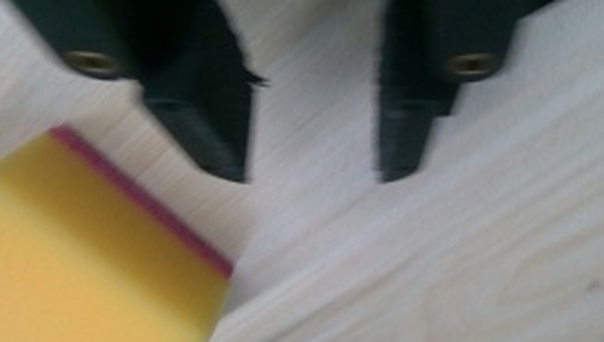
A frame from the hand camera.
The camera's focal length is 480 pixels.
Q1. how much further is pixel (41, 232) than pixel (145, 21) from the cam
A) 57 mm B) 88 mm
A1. A)

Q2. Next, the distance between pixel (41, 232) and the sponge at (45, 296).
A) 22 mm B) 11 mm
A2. A)

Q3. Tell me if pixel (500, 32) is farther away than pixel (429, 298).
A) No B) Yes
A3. A)

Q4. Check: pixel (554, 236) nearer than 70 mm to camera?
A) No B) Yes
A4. A)

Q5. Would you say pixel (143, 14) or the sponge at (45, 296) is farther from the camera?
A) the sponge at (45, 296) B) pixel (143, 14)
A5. A)

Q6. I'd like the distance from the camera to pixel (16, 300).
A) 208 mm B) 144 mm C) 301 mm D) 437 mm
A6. B)

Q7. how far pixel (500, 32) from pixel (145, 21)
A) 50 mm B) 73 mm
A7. A)

